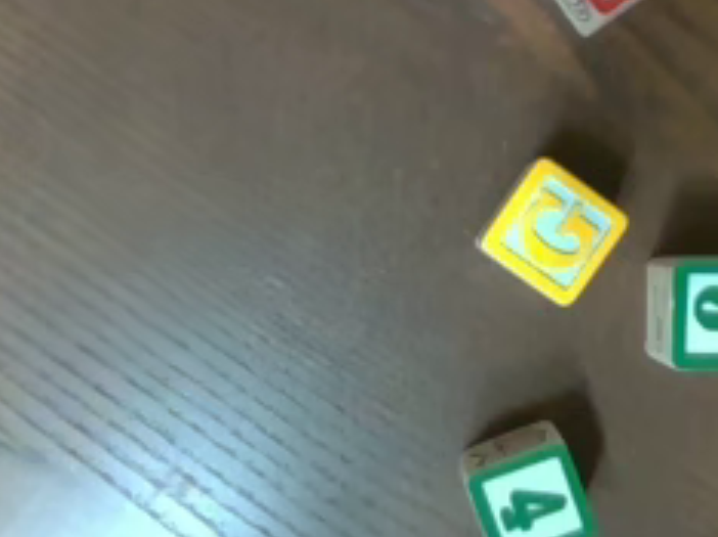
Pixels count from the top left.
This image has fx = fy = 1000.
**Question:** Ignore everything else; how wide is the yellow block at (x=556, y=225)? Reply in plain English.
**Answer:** To fit around the yellow block at (x=556, y=225), the fingers should spread 3.0 centimetres.

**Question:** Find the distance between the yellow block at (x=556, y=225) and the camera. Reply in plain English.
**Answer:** The camera's distance to the yellow block at (x=556, y=225) comes out to 26.7 centimetres.

